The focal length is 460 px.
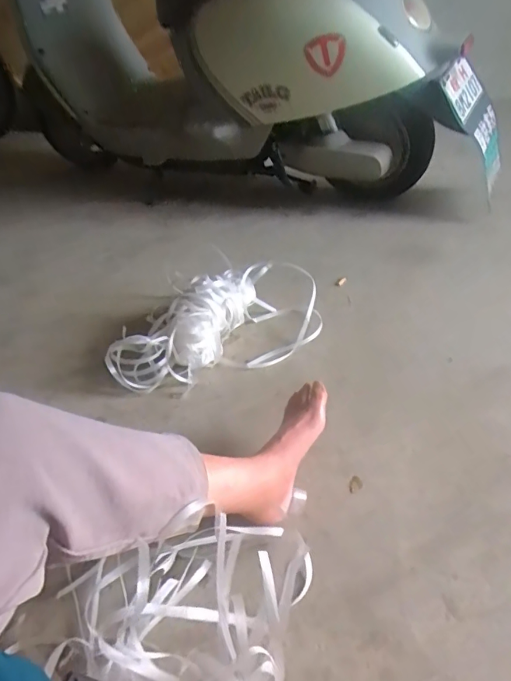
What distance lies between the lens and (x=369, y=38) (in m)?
1.29

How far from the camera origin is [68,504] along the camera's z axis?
0.38 metres

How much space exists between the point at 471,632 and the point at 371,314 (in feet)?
2.03

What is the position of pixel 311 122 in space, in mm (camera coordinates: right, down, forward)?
(170, -656, 1397)

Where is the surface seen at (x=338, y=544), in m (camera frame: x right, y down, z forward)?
(0.112, 0.277, 0.628)

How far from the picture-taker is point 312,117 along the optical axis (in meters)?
1.41

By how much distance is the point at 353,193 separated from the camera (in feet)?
5.11

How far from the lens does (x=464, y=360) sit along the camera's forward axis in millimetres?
862

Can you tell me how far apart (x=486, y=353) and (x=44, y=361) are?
0.99 m

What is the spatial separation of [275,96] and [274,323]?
0.84 metres

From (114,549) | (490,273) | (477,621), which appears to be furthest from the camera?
(490,273)

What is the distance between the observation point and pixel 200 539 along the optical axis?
0.60 meters

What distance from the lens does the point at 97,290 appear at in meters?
1.32

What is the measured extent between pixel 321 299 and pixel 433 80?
29.86 inches

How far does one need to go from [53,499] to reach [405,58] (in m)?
1.55

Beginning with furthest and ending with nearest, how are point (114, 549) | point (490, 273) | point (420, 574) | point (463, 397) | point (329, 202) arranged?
point (329, 202) → point (490, 273) → point (463, 397) → point (420, 574) → point (114, 549)

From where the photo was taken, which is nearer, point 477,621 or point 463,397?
point 477,621

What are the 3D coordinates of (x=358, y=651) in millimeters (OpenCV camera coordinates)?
(115, 347, 517)

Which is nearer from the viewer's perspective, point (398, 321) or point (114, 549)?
point (114, 549)

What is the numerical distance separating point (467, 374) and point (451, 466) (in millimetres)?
204

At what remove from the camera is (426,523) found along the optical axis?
2.090 ft

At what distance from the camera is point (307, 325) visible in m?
0.95
